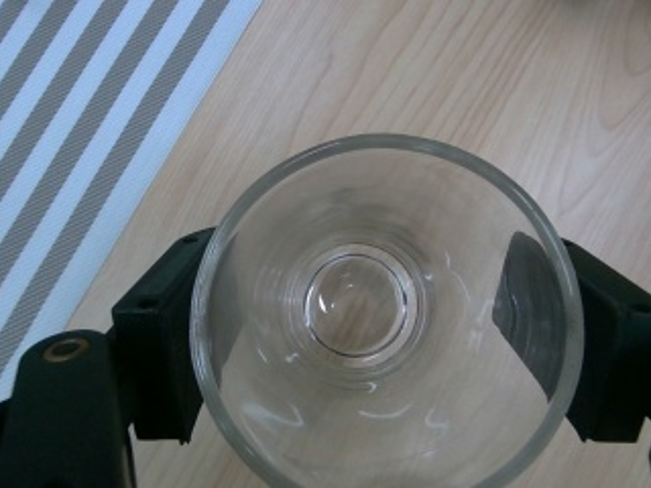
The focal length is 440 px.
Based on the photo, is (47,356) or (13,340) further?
(13,340)

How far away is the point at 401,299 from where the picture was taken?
16.8 centimetres

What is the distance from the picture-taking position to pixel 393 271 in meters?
0.167

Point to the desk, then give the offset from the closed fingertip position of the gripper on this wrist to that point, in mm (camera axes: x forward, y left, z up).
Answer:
[529,92], offset (92, -85, 79)

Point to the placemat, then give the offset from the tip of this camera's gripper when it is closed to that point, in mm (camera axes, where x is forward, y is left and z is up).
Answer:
(21, 153), offset (98, 156, 51)

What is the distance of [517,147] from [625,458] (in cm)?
14.2

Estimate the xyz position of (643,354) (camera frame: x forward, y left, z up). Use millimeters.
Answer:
(70, -51, -18)

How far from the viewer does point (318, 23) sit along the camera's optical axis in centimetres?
21.4

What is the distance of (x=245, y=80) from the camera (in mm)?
212

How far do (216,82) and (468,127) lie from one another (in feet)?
0.399

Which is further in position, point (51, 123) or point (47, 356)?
point (51, 123)

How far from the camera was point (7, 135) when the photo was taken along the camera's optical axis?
0.212m

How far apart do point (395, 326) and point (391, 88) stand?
112 millimetres

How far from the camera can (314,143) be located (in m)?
0.207

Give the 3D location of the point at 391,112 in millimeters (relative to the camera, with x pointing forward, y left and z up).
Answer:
(207, -31, 62)

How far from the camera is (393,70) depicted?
0.209 m

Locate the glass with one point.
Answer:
(385,314)

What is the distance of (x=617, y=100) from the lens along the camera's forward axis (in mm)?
203

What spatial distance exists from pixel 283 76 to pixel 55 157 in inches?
4.54
